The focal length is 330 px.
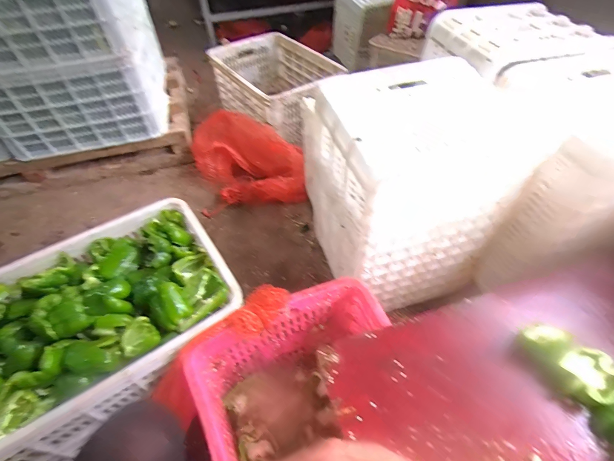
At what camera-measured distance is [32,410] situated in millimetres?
536

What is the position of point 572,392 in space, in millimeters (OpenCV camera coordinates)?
(375, 228, 470)

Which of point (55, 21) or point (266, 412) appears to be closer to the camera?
point (266, 412)

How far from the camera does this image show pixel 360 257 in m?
0.650

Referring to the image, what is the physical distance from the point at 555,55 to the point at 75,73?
130.2cm

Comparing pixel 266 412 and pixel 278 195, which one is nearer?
pixel 266 412

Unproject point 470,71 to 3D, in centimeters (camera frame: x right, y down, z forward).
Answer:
(33.8, -33.0, 69.2)

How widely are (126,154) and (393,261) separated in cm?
103.0

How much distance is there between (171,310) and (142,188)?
2.807ft

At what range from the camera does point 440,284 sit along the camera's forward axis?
2.831ft

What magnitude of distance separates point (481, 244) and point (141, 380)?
0.750m

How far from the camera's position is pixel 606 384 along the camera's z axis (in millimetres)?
467

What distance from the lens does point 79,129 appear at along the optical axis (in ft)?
3.524

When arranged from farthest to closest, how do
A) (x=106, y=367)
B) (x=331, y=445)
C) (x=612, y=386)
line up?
1. (x=106, y=367)
2. (x=612, y=386)
3. (x=331, y=445)

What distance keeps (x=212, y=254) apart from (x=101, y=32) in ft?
2.773

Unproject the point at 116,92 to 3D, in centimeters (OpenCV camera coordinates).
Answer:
(-64.2, -46.5, 112.7)

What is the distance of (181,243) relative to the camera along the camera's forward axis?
0.733 m

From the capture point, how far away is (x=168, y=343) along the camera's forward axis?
0.564m

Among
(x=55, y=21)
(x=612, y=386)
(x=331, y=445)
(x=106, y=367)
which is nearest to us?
(x=331, y=445)

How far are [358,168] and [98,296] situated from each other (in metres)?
0.546

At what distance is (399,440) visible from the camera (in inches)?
18.40

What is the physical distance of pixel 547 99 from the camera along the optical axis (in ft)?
2.099

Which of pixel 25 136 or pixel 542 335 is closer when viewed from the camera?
pixel 542 335
